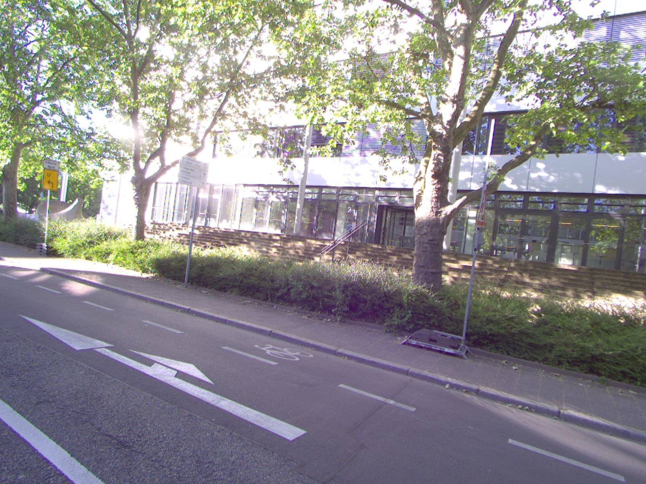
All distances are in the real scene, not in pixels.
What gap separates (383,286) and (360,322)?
35.9 inches

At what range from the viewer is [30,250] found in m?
16.0

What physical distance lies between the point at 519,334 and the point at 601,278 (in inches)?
322

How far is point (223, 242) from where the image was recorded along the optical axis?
2040 centimetres

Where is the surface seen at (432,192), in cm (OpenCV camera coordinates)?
(237, -104, 880)

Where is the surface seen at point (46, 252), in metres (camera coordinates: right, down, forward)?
(-10.43, 0.38, 14.56)

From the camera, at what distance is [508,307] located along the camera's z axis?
8183 mm

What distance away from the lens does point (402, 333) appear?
8.15 metres

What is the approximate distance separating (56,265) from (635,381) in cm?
1499

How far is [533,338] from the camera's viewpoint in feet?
24.6

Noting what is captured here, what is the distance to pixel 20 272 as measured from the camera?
1077cm

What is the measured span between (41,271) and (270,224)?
760 inches

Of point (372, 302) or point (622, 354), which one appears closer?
point (622, 354)

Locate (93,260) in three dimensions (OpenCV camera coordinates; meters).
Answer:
(-8.14, 0.63, 13.76)

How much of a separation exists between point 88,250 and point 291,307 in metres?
8.83

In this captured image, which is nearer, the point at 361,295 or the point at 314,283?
the point at 361,295

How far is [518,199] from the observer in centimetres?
2368

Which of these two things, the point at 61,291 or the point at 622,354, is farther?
the point at 61,291

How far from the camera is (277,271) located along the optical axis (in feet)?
33.4

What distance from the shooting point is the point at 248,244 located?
788 inches

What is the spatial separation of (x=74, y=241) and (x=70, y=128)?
928cm

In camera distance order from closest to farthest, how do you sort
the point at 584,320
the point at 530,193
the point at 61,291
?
the point at 584,320, the point at 61,291, the point at 530,193

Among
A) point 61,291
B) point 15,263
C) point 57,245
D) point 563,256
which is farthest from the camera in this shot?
point 563,256
